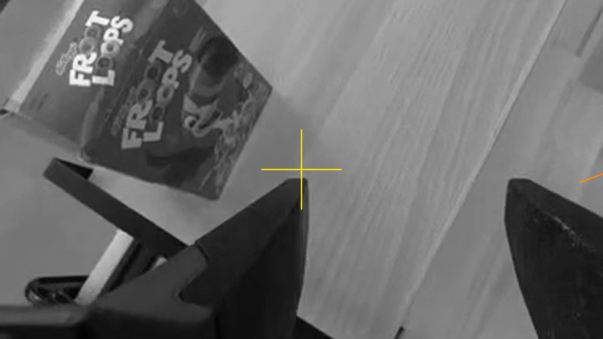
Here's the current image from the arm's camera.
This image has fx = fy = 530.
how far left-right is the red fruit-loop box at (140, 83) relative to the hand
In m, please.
left 0.095 m
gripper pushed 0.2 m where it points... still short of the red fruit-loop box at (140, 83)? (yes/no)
no
